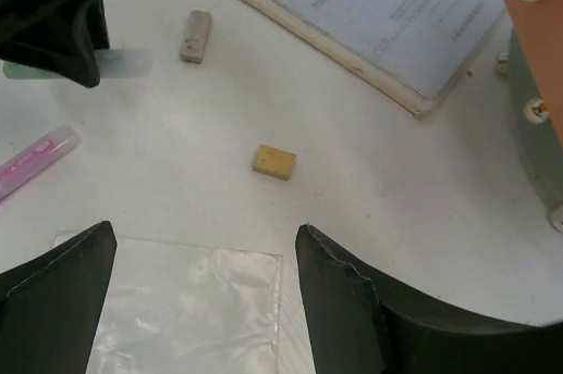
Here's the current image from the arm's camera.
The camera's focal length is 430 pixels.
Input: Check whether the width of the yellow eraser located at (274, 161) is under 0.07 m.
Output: Yep
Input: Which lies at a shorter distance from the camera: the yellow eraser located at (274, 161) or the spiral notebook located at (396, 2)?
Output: The yellow eraser, by the look of it.
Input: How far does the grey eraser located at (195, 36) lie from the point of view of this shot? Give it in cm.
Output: Somewhere near 40.8 cm.
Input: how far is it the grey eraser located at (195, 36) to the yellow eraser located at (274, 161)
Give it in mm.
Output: Best guess: 149 mm.
